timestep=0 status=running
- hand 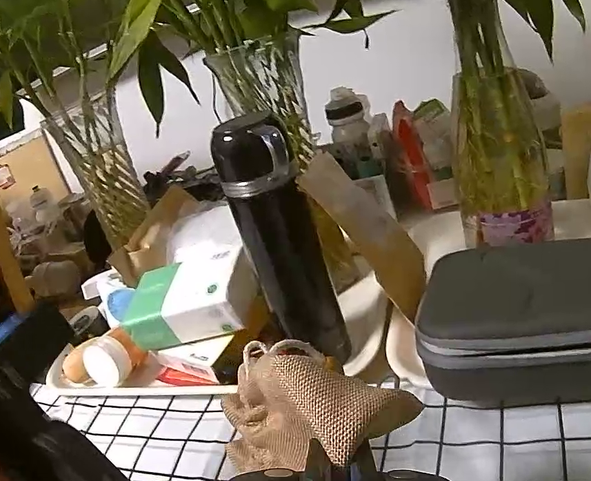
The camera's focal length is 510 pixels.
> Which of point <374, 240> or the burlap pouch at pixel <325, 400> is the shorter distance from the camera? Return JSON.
{"estimate": "burlap pouch at pixel <325, 400>"}
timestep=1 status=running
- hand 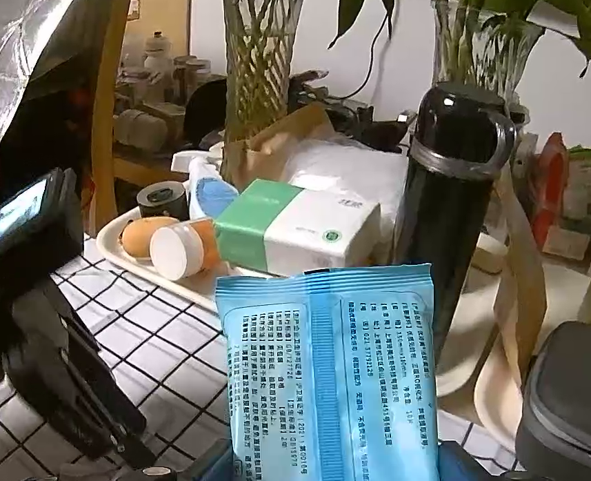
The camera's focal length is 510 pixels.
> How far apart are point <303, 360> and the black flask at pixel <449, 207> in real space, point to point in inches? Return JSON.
{"estimate_in": 9.5}
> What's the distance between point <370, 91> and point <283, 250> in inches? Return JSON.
{"estimate_in": 29.6}
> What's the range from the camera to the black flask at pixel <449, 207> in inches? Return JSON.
{"estimate_in": 13.5}
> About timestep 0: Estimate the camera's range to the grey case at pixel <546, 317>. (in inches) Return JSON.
{"estimate_in": 13.0}
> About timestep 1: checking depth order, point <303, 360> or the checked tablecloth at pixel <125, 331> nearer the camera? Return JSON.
{"estimate": "point <303, 360>"}
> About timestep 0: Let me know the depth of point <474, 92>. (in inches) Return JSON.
{"estimate_in": 18.9}
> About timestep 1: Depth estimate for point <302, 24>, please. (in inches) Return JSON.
{"estimate_in": 44.2}
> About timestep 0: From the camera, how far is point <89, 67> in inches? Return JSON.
{"estimate_in": 22.6}
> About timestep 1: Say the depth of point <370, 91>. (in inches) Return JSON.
{"estimate_in": 43.4}
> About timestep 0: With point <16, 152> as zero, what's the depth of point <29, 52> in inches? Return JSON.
{"estimate_in": -32.3}
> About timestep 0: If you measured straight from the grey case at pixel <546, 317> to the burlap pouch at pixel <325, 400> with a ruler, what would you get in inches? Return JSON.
{"estimate_in": 10.1}
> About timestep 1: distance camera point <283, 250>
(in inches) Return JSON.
{"estimate_in": 17.9}
